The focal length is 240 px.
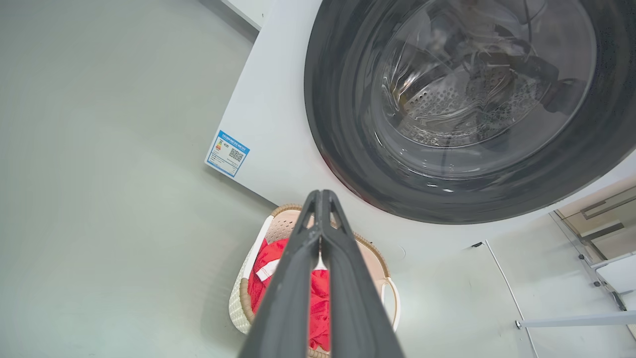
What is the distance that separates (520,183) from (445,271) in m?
0.603

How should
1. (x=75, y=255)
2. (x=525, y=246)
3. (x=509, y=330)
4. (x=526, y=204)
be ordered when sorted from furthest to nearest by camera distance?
1. (x=525, y=246)
2. (x=509, y=330)
3. (x=526, y=204)
4. (x=75, y=255)

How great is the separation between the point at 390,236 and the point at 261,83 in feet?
1.427

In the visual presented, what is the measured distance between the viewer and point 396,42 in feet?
1.066

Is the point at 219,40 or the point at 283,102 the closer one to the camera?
the point at 283,102

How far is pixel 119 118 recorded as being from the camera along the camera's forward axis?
1.621 feet

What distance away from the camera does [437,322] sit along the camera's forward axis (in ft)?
2.435

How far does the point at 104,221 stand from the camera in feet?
1.279

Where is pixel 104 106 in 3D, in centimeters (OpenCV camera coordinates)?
(-44.7, -17.6, 48.6)

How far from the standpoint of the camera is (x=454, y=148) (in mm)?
443

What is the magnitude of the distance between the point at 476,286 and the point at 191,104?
1.218 meters

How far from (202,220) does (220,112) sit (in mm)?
333

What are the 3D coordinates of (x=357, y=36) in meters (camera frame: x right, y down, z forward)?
(0.049, -0.197, 0.305)

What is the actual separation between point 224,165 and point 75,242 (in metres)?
0.270

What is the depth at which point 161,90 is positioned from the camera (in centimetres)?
59.3

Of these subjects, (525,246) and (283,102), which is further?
(525,246)

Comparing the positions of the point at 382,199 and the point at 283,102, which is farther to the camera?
the point at 382,199

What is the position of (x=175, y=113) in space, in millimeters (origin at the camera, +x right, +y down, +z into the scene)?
(-350, -190, 587)

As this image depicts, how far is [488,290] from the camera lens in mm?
1024

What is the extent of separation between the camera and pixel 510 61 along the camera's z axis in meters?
0.340

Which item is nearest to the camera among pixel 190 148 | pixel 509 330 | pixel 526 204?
pixel 526 204

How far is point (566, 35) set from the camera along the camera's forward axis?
11.09 inches

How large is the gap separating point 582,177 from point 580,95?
137mm
